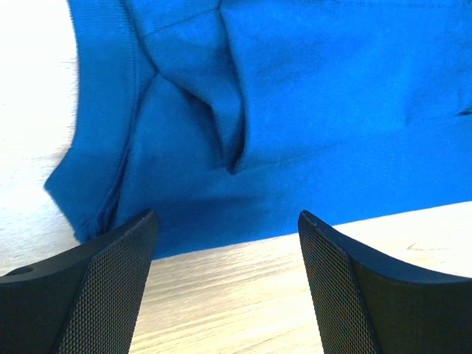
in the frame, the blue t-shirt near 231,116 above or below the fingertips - Above.
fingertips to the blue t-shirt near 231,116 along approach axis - 1.8 cm.
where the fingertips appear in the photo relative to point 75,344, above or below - Above.
